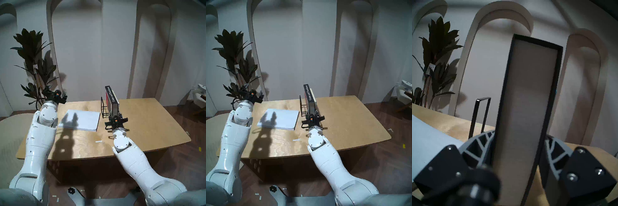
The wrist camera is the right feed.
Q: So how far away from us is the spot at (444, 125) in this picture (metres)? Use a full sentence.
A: Judging by eye, the spot at (444, 125) is 0.33 m from the camera.
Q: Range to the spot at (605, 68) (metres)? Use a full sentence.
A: Relative to the camera, the spot at (605, 68) sits at a depth of 1.37 m.
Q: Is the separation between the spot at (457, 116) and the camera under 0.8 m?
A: No
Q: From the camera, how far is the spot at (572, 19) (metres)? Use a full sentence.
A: The distance between the lens and the spot at (572, 19) is 1.23 m.
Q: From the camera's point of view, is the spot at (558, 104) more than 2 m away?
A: No
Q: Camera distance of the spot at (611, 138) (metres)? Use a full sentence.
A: Measured from the camera, the spot at (611, 138) is 1.40 m away.
